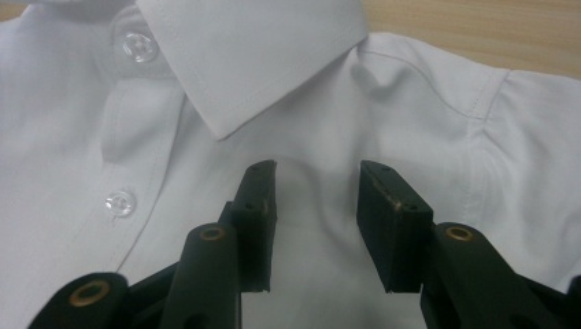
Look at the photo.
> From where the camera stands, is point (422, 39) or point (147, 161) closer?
point (147, 161)
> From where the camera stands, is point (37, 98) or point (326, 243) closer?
point (326, 243)
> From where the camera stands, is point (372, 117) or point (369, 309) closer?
point (369, 309)
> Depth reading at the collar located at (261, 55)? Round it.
12 centimeters
